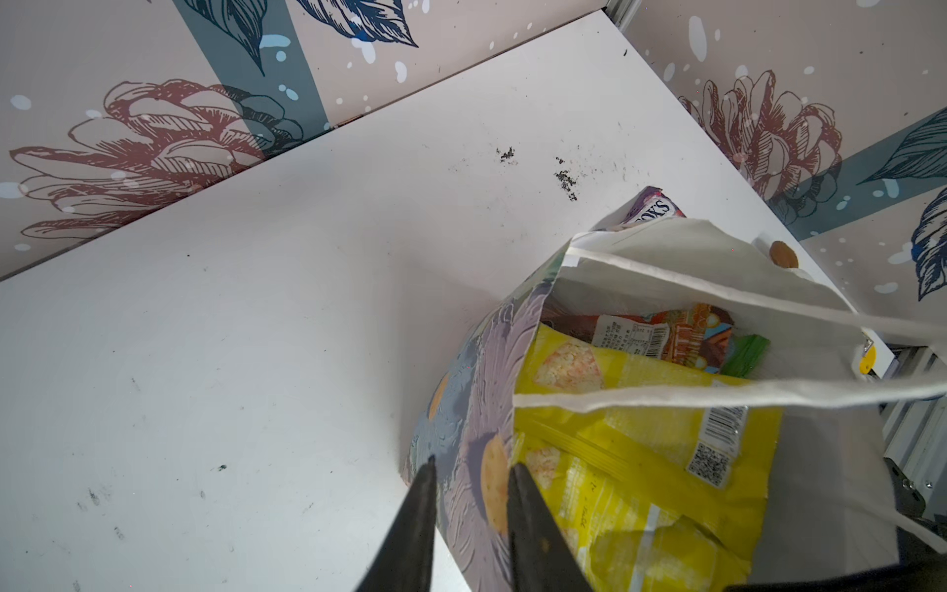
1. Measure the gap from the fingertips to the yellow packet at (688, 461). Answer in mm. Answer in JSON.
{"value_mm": 135}
